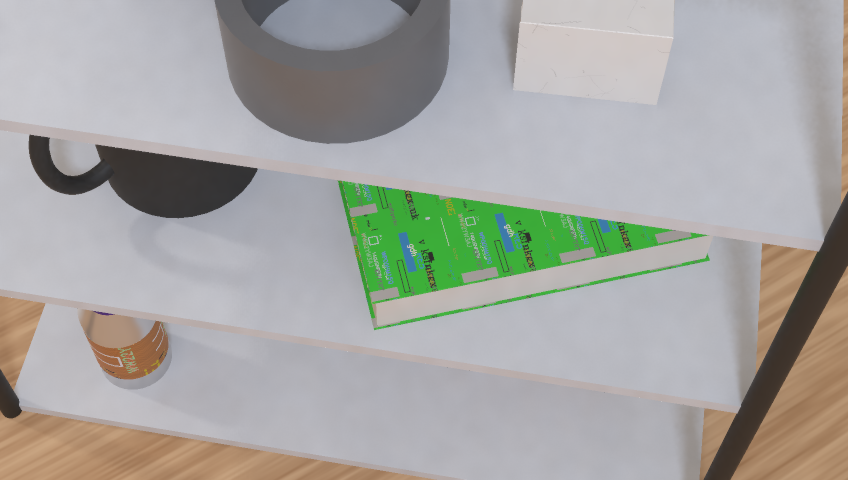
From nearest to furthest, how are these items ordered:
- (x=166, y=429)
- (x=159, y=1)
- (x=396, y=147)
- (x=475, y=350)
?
(x=396, y=147) → (x=159, y=1) → (x=475, y=350) → (x=166, y=429)

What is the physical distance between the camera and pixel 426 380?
0.850 metres

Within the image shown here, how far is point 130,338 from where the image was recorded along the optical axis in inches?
31.13

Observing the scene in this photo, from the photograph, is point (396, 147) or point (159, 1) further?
point (159, 1)

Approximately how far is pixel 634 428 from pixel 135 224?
334mm

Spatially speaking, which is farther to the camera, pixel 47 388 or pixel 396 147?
pixel 47 388

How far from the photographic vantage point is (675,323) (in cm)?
69.2

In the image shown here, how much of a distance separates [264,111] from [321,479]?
0.338m

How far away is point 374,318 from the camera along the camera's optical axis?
69.1 centimetres

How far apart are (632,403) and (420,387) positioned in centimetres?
13.5

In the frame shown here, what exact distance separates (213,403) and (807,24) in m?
0.441

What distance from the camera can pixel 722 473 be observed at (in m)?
0.725

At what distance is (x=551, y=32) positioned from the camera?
21.05 inches

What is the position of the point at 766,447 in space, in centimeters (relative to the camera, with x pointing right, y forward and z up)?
(21.5, 83.6, -13.0)

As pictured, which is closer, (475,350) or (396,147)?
(396,147)

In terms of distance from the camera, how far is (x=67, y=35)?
23.01 inches

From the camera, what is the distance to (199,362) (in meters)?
0.856

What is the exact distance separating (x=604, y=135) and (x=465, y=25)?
83mm

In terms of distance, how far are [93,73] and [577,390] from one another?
0.400 meters

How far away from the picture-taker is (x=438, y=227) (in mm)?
687

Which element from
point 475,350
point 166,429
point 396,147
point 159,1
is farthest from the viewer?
point 166,429

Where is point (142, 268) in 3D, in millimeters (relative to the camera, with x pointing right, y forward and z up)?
(-150, 708, -15)

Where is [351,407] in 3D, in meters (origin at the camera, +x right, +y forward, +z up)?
(-0.046, 0.840, -0.106)
